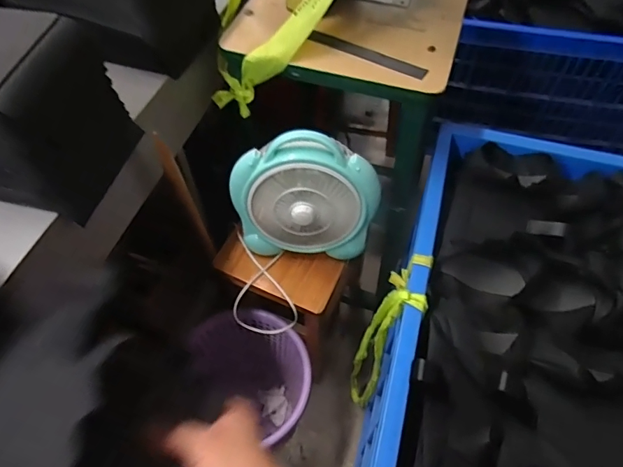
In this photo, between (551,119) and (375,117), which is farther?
(375,117)

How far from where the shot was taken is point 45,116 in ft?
1.511

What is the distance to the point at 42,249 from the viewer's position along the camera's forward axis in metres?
0.480

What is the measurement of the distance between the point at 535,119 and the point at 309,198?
3.257 ft

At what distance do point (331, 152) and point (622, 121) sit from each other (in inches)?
42.79

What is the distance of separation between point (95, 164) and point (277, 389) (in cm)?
75.1

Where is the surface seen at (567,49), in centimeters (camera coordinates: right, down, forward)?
(66.2, -47.5, 114.2)

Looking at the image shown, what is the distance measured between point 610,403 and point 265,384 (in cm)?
74.0

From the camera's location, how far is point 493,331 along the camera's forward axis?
63.1 cm

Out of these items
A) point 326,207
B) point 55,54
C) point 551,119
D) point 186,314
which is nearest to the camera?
point 55,54

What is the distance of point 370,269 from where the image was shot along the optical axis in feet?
3.952

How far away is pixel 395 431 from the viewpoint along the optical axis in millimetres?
505

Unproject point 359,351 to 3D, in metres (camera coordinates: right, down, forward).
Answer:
(0.093, 0.232, 0.865)

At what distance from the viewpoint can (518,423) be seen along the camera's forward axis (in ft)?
1.761

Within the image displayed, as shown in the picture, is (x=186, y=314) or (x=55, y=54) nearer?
(x=55, y=54)

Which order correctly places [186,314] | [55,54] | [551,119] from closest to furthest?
[55,54] → [186,314] → [551,119]

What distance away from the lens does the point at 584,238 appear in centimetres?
68.5

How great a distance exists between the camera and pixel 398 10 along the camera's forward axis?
2.363ft

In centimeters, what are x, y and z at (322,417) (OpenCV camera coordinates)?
(2.7, 44.1, 105.6)

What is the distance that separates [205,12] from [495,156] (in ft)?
1.666

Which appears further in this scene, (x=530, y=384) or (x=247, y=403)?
(x=530, y=384)

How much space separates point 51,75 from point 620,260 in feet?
2.508

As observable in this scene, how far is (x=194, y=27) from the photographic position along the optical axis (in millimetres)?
627
